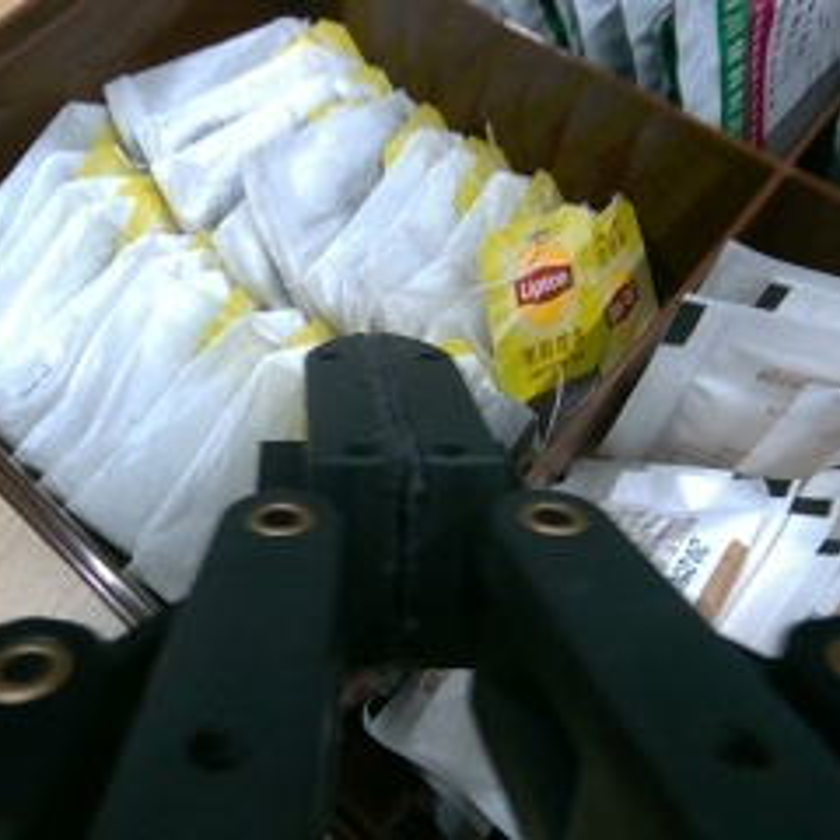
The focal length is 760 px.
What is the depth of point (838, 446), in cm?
11.3
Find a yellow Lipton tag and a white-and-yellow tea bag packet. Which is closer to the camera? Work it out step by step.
Yellow Lipton tag: at (540, 264), depth ~ 13.9 cm
White-and-yellow tea bag packet: at (71, 131), depth ~ 16.1 cm
Comparison: 13.9 < 16.1
Closer to the camera: yellow Lipton tag
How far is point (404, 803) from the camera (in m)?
0.118
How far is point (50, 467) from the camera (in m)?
0.136
